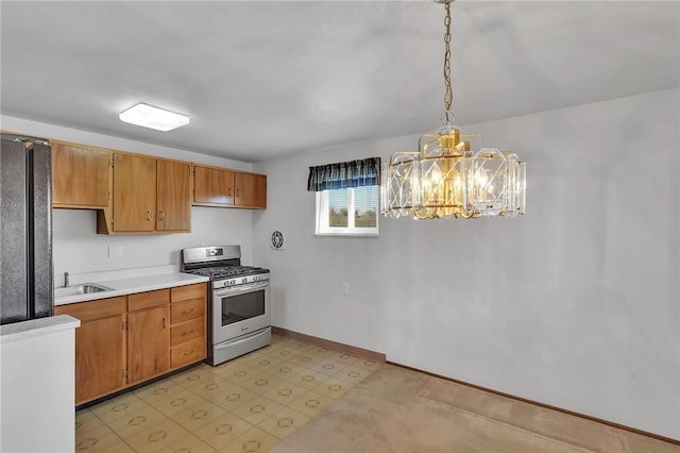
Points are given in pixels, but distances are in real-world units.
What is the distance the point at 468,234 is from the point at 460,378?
4.36 ft

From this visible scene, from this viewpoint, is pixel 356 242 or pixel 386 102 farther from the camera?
pixel 356 242

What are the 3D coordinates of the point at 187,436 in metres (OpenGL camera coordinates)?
(-1.07, -1.48, -2.43)

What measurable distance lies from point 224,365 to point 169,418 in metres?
1.01

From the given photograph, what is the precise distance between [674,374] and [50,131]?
5.27 m

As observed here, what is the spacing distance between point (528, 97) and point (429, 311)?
2.02 m

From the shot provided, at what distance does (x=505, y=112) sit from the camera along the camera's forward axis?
110 inches

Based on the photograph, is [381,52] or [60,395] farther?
[381,52]

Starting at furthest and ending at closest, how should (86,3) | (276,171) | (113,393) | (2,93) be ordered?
(276,171) > (113,393) > (2,93) > (86,3)

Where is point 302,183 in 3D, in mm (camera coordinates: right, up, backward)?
(-479, 546, -4387)

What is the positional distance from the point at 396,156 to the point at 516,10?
0.78m

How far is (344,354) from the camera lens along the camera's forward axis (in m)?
3.94

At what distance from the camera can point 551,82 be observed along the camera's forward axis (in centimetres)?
221

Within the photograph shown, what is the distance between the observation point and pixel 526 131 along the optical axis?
2879mm

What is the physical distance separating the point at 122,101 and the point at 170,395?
8.01ft

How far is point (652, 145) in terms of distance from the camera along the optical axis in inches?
95.4

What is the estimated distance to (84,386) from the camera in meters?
2.76

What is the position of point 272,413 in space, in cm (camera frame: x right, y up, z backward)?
(-53, -148, -274)

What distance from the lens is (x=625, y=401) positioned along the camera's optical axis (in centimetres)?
251

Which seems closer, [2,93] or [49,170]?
[49,170]

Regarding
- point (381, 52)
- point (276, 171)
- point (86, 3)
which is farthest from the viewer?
point (276, 171)

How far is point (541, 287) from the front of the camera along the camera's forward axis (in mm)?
2814

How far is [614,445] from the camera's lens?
2.35 meters
